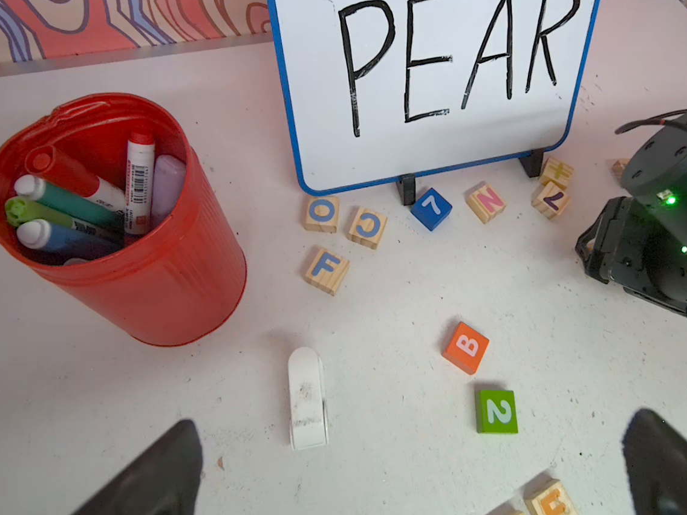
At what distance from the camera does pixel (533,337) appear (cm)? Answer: roughly 35.9 cm
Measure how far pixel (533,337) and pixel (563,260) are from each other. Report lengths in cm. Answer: roughly 8.7 cm
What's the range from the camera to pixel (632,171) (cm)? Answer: roughly 22.3 cm
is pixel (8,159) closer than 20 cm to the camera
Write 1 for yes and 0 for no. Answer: 0
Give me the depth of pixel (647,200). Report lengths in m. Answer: roughly 0.209 m
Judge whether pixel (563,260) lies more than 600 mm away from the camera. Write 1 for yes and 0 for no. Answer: 0
